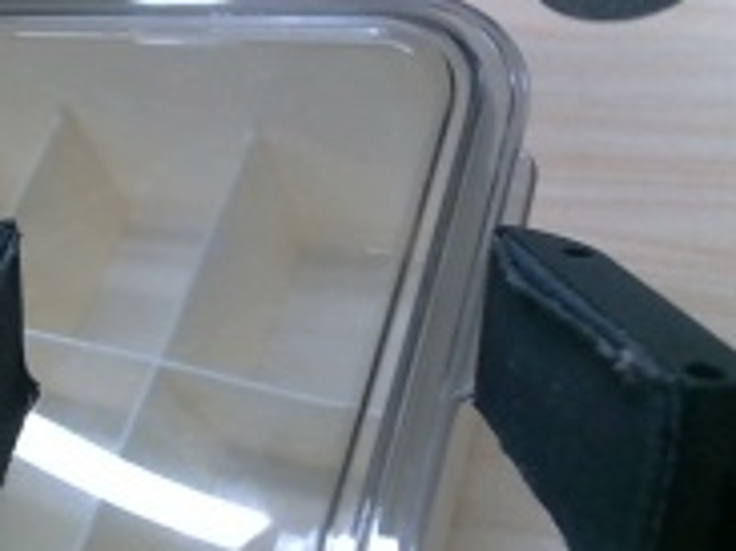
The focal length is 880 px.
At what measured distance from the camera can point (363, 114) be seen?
190 millimetres

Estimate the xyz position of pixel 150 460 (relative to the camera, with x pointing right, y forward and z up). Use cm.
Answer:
(-4.5, 17.9, -3.9)

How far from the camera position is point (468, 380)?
0.131m

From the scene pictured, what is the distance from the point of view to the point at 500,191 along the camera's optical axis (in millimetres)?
145

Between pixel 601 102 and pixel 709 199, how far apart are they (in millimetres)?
39

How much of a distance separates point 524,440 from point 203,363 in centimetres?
11.7

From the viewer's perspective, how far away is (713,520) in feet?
0.256

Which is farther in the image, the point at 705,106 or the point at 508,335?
the point at 705,106

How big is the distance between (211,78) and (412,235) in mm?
81

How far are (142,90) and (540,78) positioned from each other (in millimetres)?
115

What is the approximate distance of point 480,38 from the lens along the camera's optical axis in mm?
164

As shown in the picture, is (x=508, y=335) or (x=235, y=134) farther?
(x=235, y=134)

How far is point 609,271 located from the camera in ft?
0.308

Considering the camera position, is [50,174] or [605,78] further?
[605,78]

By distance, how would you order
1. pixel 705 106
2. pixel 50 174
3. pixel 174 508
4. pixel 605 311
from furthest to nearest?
pixel 705 106
pixel 50 174
pixel 174 508
pixel 605 311

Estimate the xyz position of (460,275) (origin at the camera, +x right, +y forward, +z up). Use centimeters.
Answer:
(1.2, 12.9, 0.0)

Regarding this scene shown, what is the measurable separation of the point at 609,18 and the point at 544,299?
19.8 cm

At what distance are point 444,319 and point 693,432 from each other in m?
0.056

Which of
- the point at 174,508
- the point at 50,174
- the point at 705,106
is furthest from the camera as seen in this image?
the point at 705,106

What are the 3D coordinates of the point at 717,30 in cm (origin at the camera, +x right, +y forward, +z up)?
(9.1, 25.4, 6.6)

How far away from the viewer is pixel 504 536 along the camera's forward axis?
198 millimetres

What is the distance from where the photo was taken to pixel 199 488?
20.1cm

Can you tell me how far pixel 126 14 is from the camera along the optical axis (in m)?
0.192
